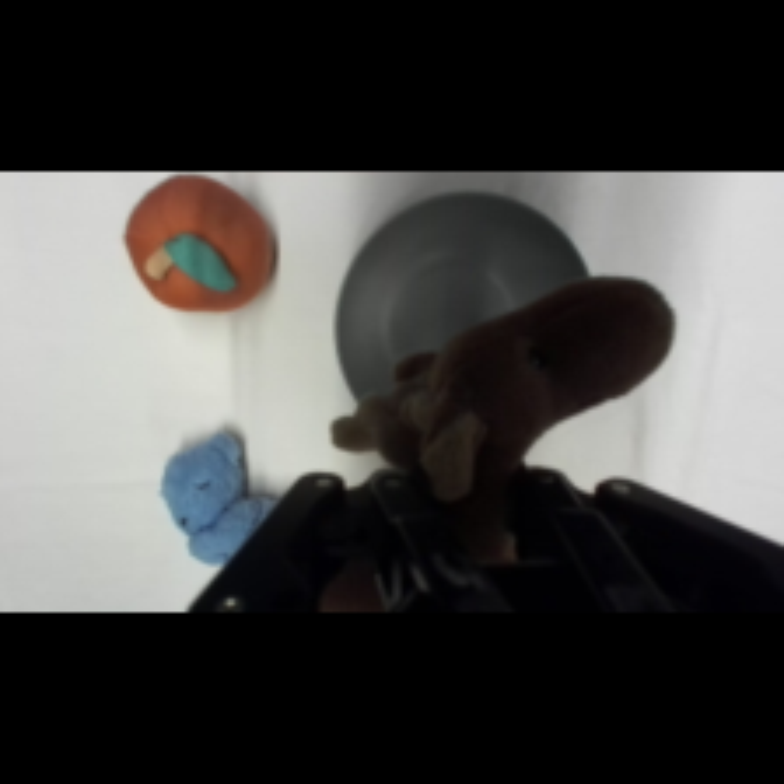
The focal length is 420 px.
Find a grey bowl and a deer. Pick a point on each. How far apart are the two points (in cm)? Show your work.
Grey bowl: pixel (453, 281), depth ≈ 33.6 cm
Deer: pixel (526, 390), depth ≈ 11.8 cm
Gap in the image plane ≈ 9.1 cm
Depth gap = 33.6 - 11.8 = 21.8 cm
Total distance = √(gap in the image plane² + depth gap²) = √(9.1² + 21.8²) = 23.6 cm
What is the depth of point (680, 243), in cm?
32.5
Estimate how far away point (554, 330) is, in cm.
12.0
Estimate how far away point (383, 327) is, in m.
0.34
